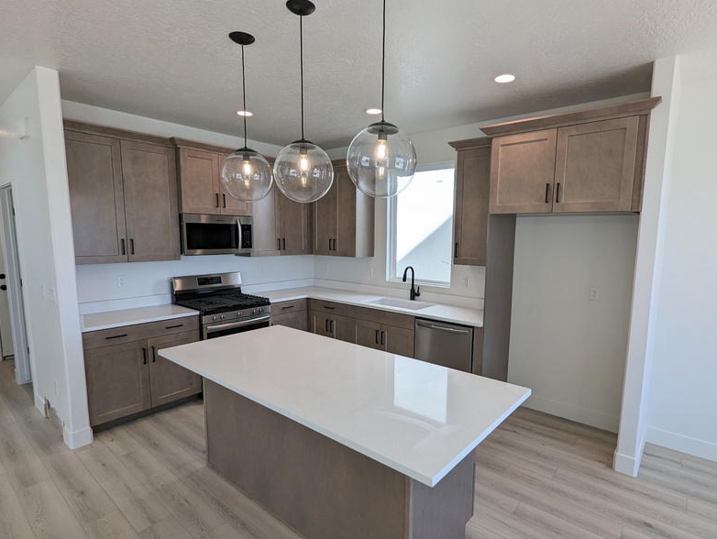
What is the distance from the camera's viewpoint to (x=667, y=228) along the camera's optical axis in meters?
2.80

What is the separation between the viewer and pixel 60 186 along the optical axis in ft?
9.40

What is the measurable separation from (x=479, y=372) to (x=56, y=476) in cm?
311

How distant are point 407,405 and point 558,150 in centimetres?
216

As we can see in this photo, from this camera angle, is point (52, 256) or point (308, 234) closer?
point (52, 256)

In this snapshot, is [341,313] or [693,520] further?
[341,313]

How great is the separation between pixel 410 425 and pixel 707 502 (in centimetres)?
225

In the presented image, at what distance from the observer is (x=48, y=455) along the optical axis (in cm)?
299

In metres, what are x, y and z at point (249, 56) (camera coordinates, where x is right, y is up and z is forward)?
(-0.65, 1.29, 2.47)

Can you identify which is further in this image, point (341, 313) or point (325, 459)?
point (341, 313)

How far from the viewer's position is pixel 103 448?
307 cm

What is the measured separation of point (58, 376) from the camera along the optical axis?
10.5 ft

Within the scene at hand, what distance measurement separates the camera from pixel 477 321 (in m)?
3.26

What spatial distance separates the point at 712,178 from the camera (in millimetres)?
2607

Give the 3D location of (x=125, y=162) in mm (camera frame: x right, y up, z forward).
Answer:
(-1997, 918, 3558)

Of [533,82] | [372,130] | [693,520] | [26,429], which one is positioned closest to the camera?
[372,130]

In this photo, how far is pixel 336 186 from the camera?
468cm

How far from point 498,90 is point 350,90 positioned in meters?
1.11

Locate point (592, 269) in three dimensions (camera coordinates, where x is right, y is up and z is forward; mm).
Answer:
(1959, 2, 3154)

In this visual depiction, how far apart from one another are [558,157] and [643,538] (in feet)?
7.85

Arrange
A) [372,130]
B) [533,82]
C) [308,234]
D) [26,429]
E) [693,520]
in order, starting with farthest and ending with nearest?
[308,234] > [26,429] > [533,82] > [693,520] > [372,130]

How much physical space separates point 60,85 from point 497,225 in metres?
3.45

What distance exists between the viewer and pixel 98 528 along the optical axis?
2.24 m
